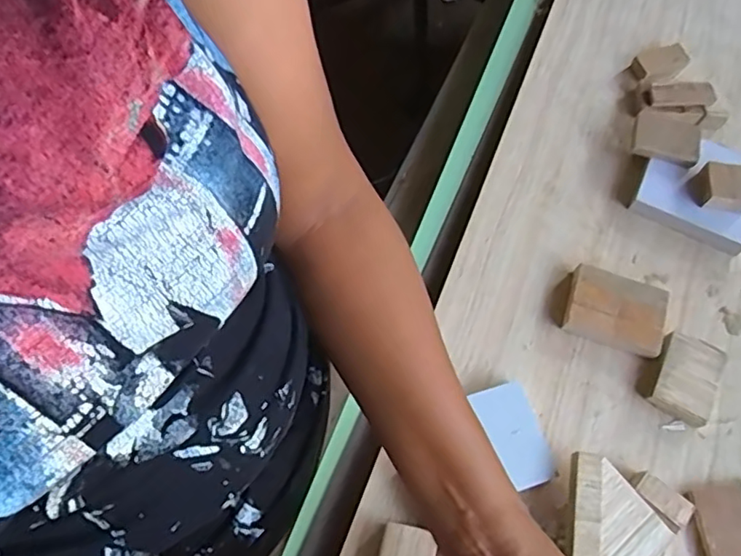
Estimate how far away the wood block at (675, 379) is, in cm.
48.7
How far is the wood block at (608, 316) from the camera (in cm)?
50.7
